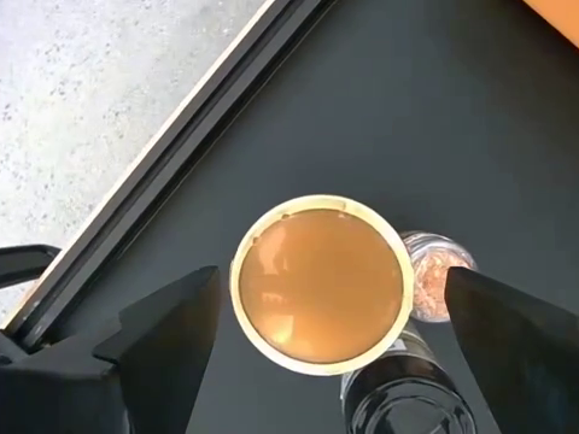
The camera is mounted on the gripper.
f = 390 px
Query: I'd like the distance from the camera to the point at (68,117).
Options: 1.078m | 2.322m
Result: 1.078m
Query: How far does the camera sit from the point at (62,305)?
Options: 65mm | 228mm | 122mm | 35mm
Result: 228mm
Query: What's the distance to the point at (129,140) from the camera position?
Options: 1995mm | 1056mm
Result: 1056mm
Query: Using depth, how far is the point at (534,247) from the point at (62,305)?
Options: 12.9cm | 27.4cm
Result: 27.4cm
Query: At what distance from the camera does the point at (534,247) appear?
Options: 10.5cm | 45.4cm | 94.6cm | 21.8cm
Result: 21.8cm
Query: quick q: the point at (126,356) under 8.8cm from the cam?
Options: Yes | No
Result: Yes
